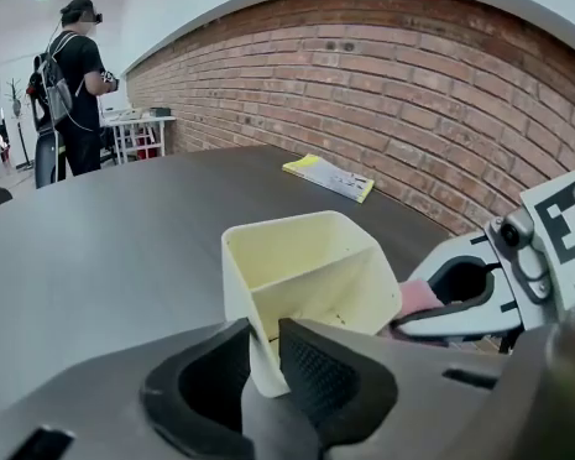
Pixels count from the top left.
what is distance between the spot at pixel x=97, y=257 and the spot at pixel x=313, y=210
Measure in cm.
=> Approximately 39.8 cm
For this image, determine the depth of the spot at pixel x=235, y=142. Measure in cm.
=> Approximately 100.5 cm
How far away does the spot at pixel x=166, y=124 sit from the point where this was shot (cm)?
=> Approximately 155.8 cm
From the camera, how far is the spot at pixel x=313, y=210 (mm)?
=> Approximately 406 mm
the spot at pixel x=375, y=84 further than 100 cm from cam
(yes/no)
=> No
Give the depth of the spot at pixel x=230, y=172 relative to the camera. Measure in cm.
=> Approximately 48.9 cm
